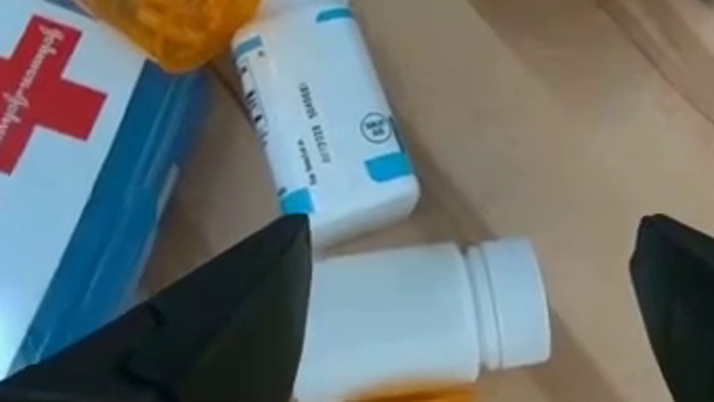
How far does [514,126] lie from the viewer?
22.8 cm

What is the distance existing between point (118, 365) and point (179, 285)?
0.059 feet

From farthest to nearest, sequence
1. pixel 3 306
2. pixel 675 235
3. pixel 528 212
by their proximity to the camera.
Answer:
pixel 528 212, pixel 3 306, pixel 675 235

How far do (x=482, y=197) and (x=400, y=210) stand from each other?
0.159 feet

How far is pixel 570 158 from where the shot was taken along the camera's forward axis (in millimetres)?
225

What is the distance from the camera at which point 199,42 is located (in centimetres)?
18.8

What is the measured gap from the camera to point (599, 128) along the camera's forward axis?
0.740 feet

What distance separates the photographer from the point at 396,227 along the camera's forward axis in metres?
0.226

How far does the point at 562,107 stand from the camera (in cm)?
22.8

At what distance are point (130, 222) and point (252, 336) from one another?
12.6cm

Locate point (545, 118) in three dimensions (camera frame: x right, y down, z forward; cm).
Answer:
(6.5, -2.8, 22.8)

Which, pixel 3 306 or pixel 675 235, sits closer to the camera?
pixel 675 235

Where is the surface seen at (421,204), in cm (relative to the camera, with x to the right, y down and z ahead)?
(2.2, 0.1, 22.7)

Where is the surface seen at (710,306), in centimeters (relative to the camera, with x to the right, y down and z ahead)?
(4.4, 1.3, 8.2)

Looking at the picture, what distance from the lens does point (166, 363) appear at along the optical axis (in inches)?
2.55

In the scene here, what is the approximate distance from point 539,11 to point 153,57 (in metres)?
0.132

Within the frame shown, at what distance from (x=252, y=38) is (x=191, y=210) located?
0.070 metres

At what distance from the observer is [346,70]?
7.30 inches

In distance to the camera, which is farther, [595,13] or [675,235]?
[595,13]

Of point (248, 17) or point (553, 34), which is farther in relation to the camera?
point (553, 34)

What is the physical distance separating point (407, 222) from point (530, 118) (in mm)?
55

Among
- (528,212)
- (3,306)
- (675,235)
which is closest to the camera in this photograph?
(675,235)

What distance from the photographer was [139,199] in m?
0.197
